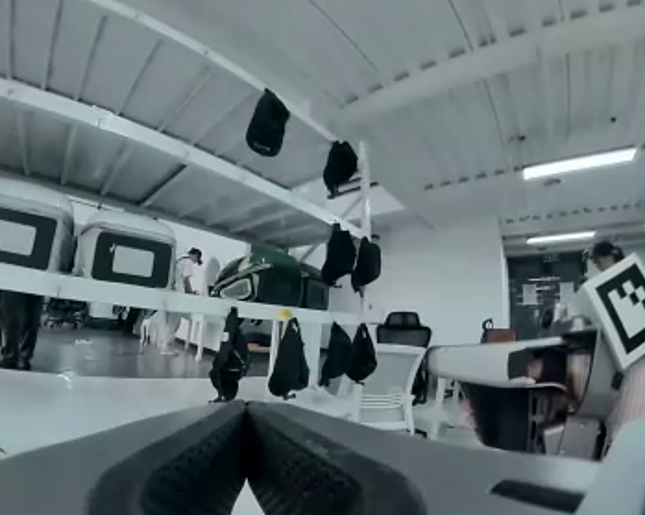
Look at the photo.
- the spot at x=411, y=338 distance from viewpoint: 2.6 m.
- line length the spot at x=455, y=154 to the spot at x=357, y=342: 2.8 m.
- the spot at x=357, y=342 depth from viewpoint: 1.3 m.
- the spot at x=365, y=87 depth value: 2.3 m.
- camera-nearest of the spot at x=455, y=154 and the spot at x=283, y=250: The spot at x=283, y=250.
- distance from the spot at x=365, y=87 to the spot at x=139, y=407: 2.7 m.
- depth of the spot at x=139, y=407: 0.7 m.
